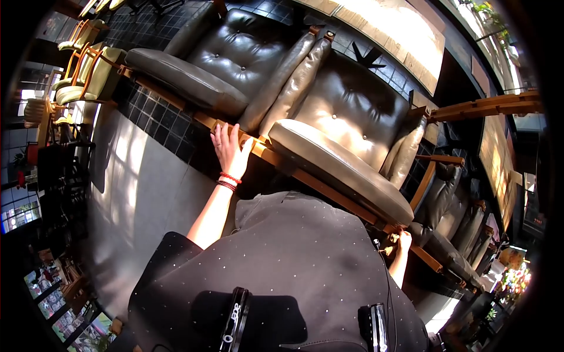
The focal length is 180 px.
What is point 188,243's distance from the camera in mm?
317

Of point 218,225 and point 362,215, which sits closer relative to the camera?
point 218,225

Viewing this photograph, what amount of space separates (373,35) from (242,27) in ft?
2.428

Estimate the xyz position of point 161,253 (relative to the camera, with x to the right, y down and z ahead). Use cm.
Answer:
(-19.3, 13.6, 24.1)

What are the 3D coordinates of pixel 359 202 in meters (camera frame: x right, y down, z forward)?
(0.254, 0.089, 0.500)

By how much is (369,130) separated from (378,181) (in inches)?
19.39

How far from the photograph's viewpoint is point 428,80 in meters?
0.564

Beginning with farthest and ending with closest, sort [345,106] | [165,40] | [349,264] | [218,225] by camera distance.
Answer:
[165,40] → [345,106] → [218,225] → [349,264]

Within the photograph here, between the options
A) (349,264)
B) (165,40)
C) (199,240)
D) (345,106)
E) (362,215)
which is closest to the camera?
(349,264)

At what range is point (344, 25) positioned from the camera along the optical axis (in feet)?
3.694

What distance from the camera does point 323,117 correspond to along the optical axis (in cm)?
84.0

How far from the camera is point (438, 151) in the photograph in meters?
1.267

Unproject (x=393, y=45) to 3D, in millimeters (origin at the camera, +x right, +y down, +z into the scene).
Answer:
(566, -608, 556)

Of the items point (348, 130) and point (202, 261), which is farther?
point (348, 130)

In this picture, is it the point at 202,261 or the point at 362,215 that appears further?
the point at 362,215

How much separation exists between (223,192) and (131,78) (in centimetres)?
63.8

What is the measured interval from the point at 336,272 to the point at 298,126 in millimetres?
358

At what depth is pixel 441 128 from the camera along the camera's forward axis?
1227 mm

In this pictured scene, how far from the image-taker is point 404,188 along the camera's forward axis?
1.340 m

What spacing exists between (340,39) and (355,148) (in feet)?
3.612

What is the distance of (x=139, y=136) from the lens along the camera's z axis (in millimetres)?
1294

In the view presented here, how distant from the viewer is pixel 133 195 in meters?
1.355

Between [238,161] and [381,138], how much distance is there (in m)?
0.807
